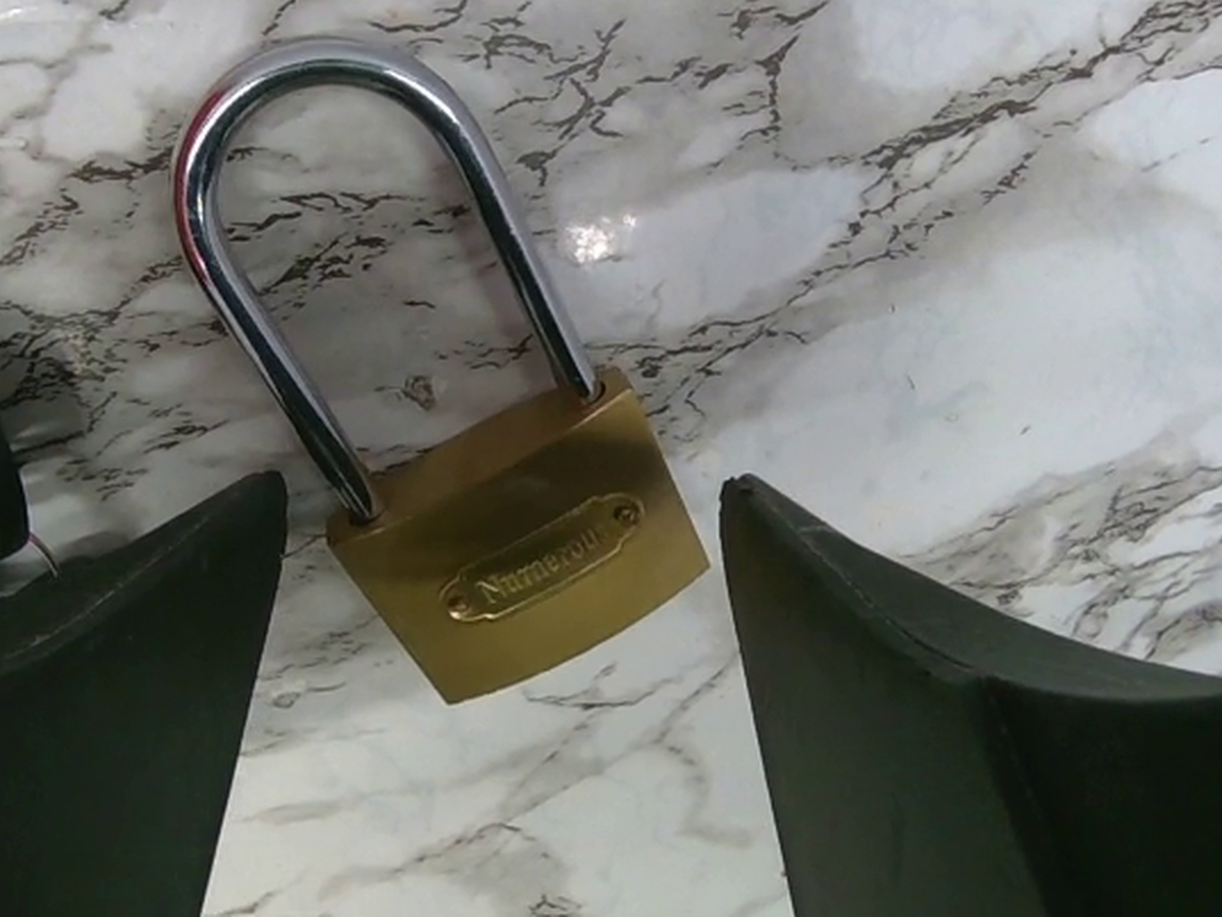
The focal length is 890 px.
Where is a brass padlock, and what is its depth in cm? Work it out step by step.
Position in the image: (504, 551)
Edge pixels: (271, 50), (575, 653)
Size in the image = sqrt((575 - 271)^2 + (653 - 50)^2) = 675 px
Physical size ≈ 11.4 cm
Depth = focal length * physical size / size in the image = 890 * 11.4 / 675 = 15.0 cm
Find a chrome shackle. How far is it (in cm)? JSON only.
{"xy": [317, 62], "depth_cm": 12.4}
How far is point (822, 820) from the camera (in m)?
0.097
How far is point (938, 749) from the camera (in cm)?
6.8
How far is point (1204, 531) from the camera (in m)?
0.228
